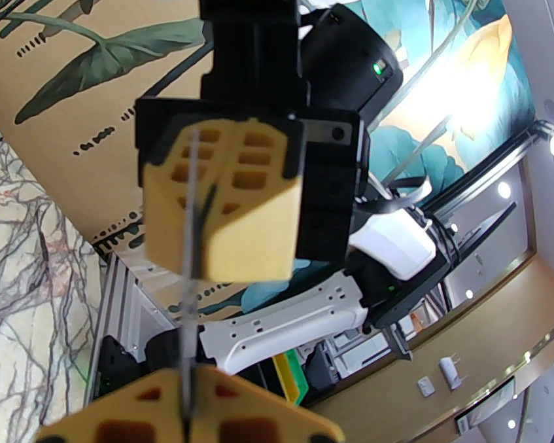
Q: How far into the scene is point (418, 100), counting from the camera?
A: The camera is separated from point (418, 100) by 30.2 inches.
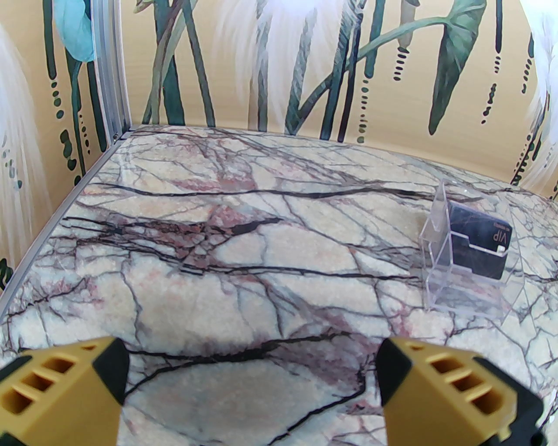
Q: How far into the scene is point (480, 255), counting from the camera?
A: The camera is separated from point (480, 255) by 7.7 inches.
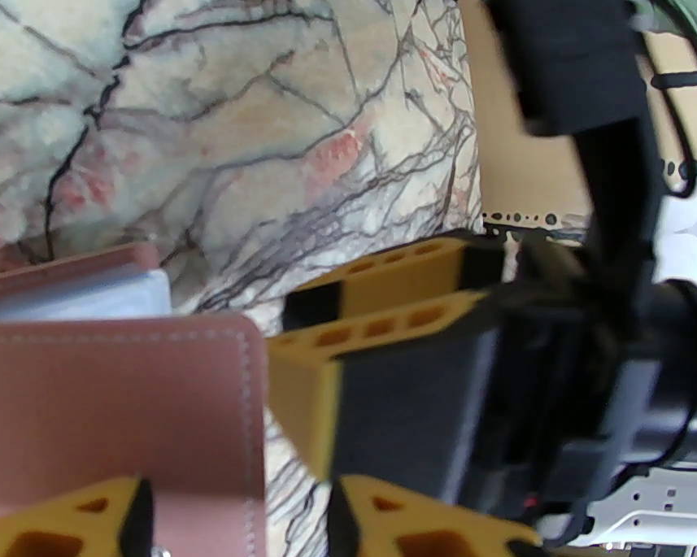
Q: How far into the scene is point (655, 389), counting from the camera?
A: The camera is separated from point (655, 389) by 5.1 inches.
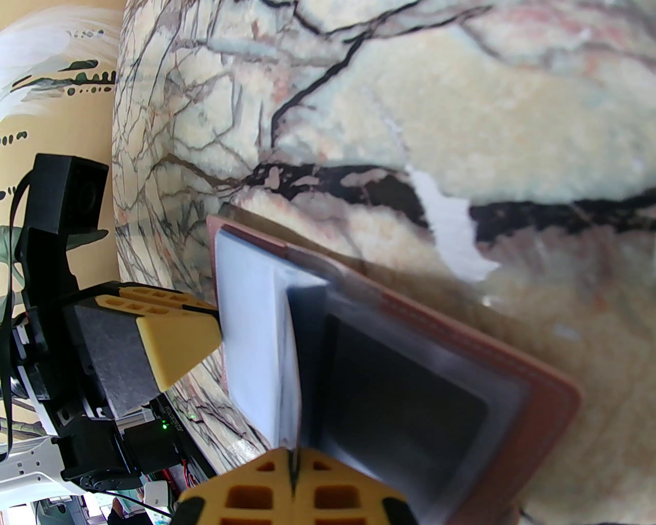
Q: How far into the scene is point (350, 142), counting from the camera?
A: The camera is separated from point (350, 142) by 3.7 inches.
